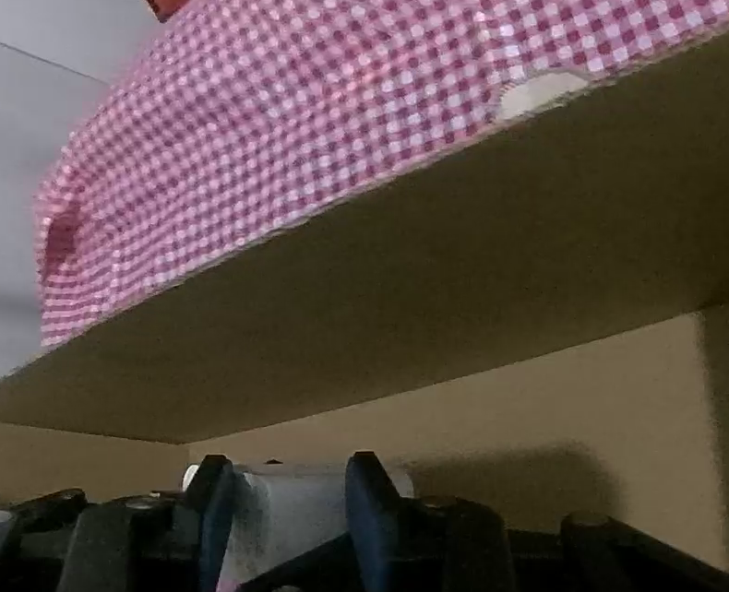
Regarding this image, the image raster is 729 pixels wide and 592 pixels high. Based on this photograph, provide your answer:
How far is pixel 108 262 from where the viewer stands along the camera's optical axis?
0.387 m

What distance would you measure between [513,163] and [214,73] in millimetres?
249

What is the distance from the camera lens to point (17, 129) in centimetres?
120.6

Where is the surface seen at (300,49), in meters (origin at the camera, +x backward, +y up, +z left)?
(-0.290, 0.109, 0.026)

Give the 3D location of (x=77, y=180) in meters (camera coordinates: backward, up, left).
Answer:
(-0.388, 0.071, 0.172)

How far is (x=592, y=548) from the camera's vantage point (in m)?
0.081

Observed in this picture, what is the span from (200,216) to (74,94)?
1.196 metres

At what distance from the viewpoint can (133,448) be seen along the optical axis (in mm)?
278

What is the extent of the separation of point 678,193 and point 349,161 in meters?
0.170

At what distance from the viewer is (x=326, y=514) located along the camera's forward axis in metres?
0.141

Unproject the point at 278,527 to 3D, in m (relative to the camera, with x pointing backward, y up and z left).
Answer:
(-0.135, -0.048, 0.017)

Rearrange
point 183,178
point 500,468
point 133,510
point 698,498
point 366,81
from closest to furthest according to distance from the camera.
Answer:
point 133,510, point 698,498, point 500,468, point 366,81, point 183,178

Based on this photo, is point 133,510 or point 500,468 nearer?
point 133,510

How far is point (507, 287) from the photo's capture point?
15.7 cm

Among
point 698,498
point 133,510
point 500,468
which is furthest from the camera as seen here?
point 500,468

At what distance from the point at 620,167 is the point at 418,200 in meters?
0.036

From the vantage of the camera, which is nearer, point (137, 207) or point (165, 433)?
point (165, 433)

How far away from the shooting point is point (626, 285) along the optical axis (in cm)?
15.9

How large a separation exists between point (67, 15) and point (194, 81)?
3.662 feet

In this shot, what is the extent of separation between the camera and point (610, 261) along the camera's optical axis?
0.146m

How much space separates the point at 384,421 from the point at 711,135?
0.531 ft

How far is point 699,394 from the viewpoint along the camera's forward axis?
0.171 metres

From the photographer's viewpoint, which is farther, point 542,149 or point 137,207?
point 137,207
